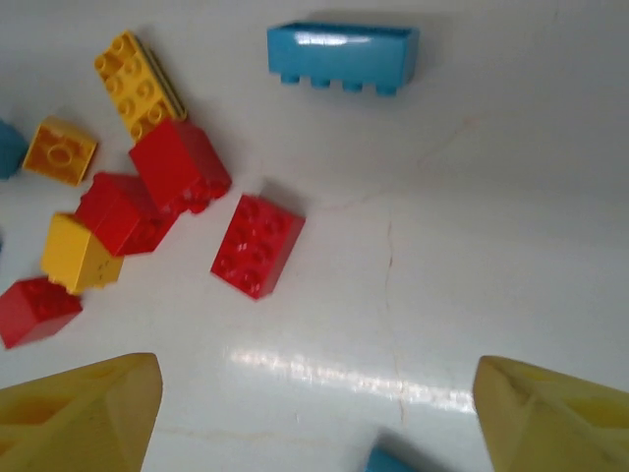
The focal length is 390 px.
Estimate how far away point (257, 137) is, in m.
0.216
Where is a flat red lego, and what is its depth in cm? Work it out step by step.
Location: (257, 244)
Opposite edges: (235, 288), (275, 204)
Size in the image = sqrt((275 - 235)^2 + (288 - 204)^2) = 93 px
Actual size: about 4.9 cm
Distance from the camera = focal length * actual size / size in the image = 390 * 4.9 / 93 = 20.5 cm
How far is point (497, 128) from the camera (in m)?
0.176
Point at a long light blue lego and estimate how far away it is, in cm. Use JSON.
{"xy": [342, 55], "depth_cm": 16.5}
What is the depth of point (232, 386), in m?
0.231
